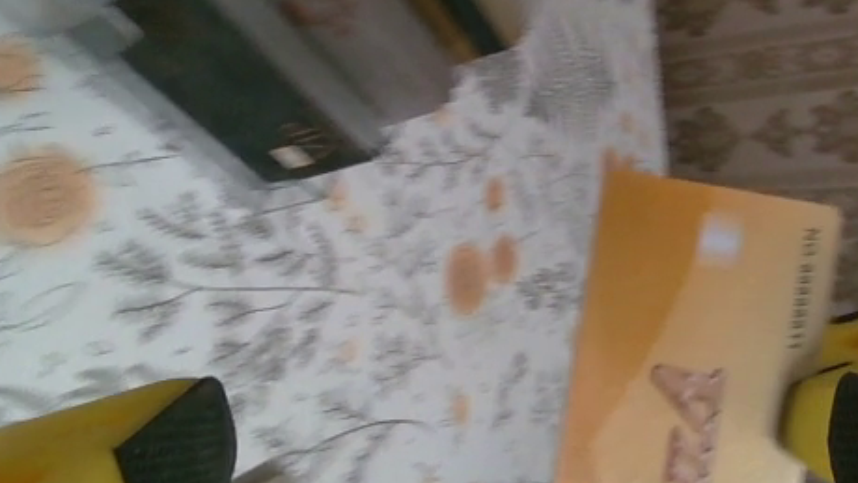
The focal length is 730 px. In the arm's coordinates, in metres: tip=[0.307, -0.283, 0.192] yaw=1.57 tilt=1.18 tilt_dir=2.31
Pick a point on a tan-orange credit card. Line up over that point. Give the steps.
Tan-orange credit card: at (696, 385)
Spot straight below the gripper: left of the image
Gap right in the image ~ 0.056 m
Gap up in the image ~ -0.003 m
Image right, in the arm's axes = (cos(yaw), sin(yaw)) = (cos(1.57), sin(1.57)) = (0.001, 1.000)
Image up, in the arm's axes = (-sin(yaw), cos(yaw)) = (-1.000, 0.001)
Move = gap right * image right + gap up * image up = 0.056 * (0.001, 1.000) + (-0.003) * (-1.000, 0.001) = (0.003, 0.056) m
Goal = tip + move = (0.307, -0.283) + (0.003, 0.056) = (0.310, -0.227) m
Distance to move = sqrt(0.003**2 + 0.056**2) = 0.056 m
Already lined up (within 0.02 m)? 0.056 >= 0.02, so no
